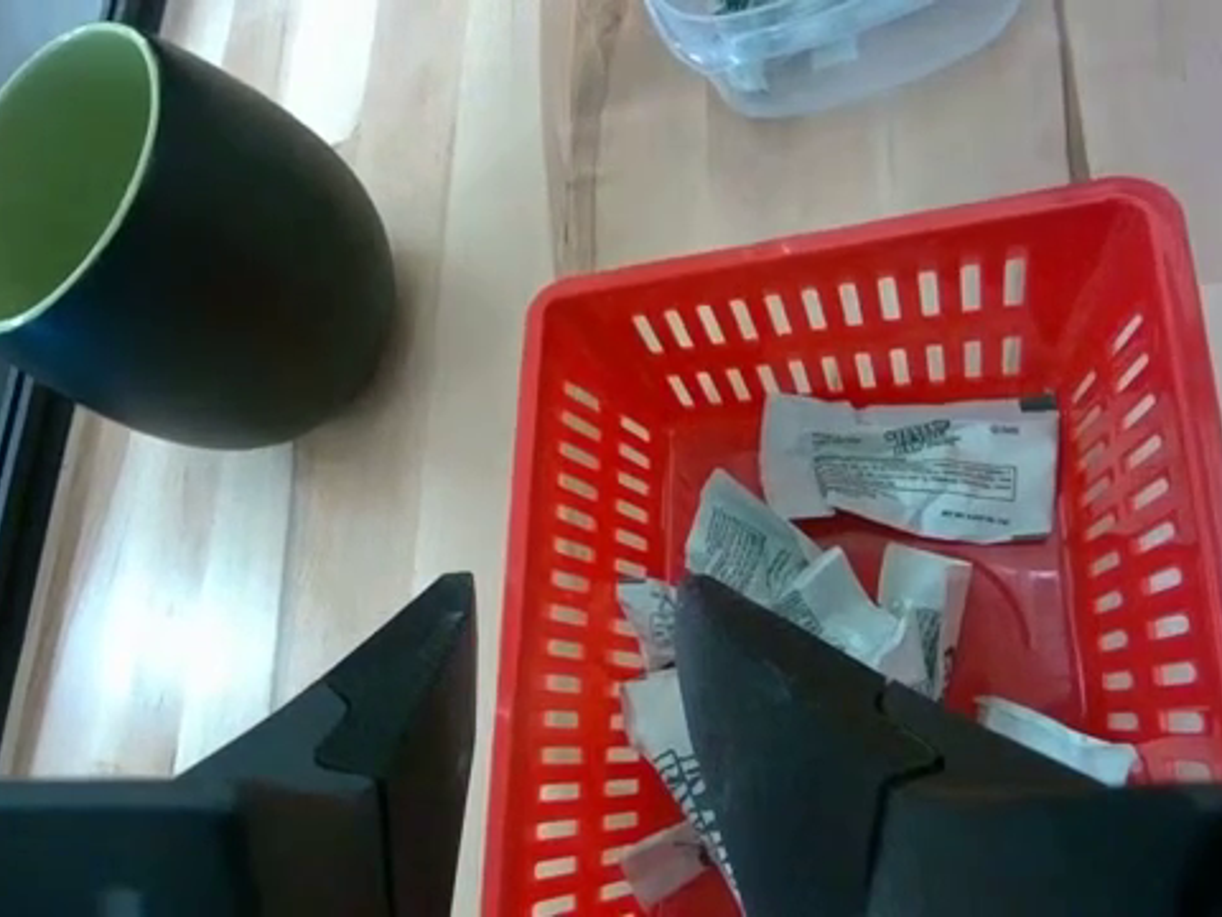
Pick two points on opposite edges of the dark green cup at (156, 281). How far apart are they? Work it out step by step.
Real size: about 9.2 cm
Edge pixels: (89, 405), (259, 94)
Apparent size = sqrt((259 - 89)^2 + (405 - 94)^2) = 354 px
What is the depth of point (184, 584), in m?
0.287
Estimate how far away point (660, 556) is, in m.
0.204
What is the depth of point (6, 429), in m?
0.339
